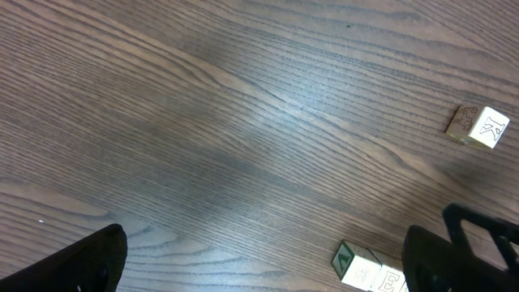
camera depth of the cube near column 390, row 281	25.2 cm
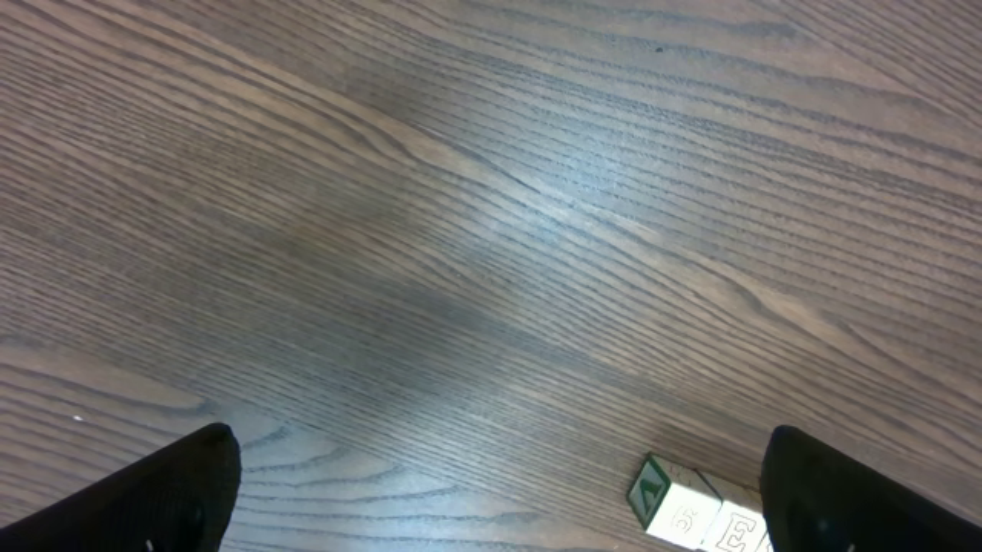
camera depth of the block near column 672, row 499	24.4 cm
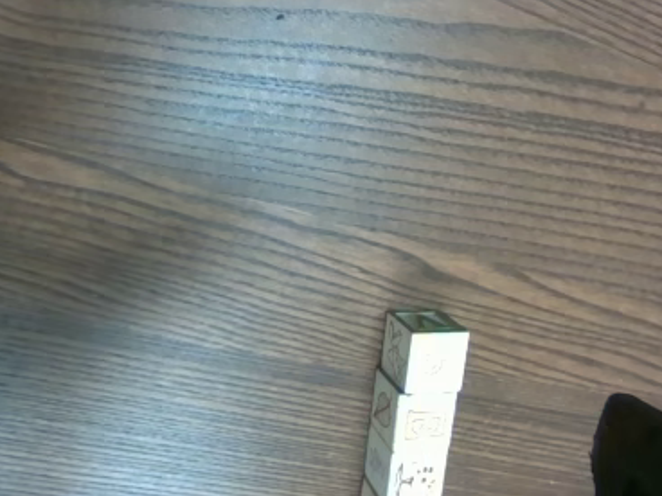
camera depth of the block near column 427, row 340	26.7 cm
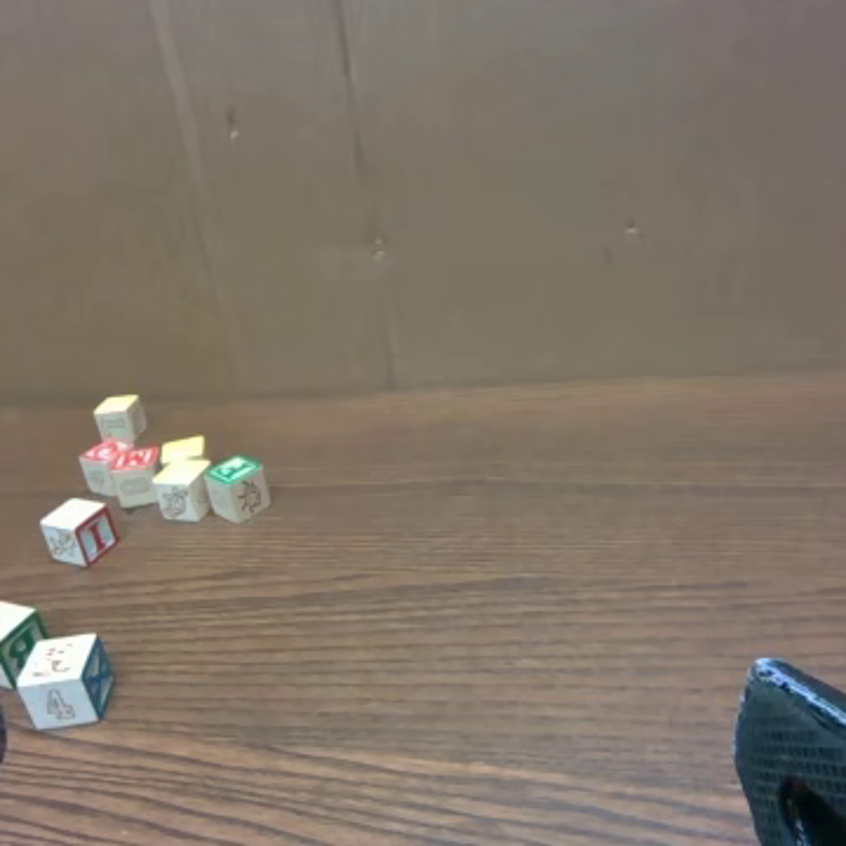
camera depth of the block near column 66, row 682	34.3 cm
